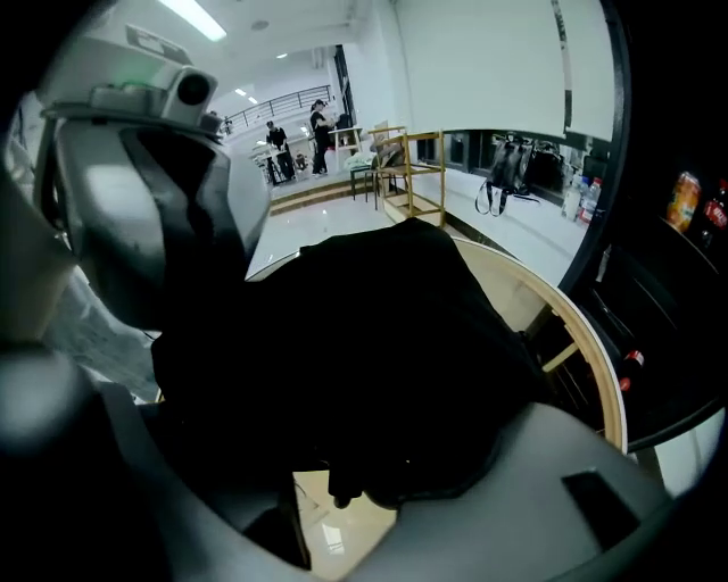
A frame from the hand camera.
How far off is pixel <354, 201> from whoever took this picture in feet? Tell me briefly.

Roughly 7.1 ft from the viewpoint.

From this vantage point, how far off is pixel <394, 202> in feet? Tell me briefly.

About 5.2 ft from the camera.

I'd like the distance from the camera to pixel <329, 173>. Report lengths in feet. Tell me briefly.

It's about 9.8 ft away.

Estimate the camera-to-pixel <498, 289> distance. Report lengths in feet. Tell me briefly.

It's roughly 0.8 ft from the lens.

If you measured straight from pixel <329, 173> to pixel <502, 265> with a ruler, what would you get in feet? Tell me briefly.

Best guess: 11.8 ft.

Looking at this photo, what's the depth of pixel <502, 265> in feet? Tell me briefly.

Pixel <502, 265> sits about 0.8 ft away.

